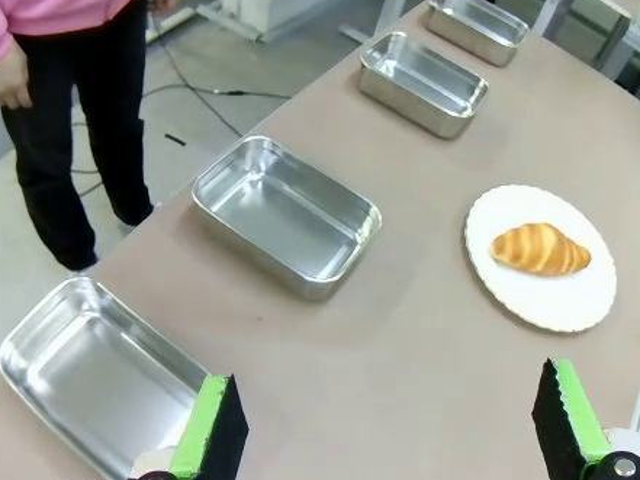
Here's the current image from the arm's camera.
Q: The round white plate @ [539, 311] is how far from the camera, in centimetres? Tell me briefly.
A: The round white plate @ [539, 311] sits about 57.9 cm away.
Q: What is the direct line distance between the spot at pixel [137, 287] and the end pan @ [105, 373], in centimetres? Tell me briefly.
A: Straight line: 9.6 cm.
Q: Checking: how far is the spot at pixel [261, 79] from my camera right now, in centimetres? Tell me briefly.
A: Maybe 209.9 cm.
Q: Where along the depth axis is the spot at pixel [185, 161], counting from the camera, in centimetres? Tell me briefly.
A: The depth is 178.7 cm.
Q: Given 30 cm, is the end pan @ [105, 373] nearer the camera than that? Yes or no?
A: No.
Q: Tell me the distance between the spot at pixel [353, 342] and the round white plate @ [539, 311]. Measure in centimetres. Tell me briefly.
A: 23.0 cm
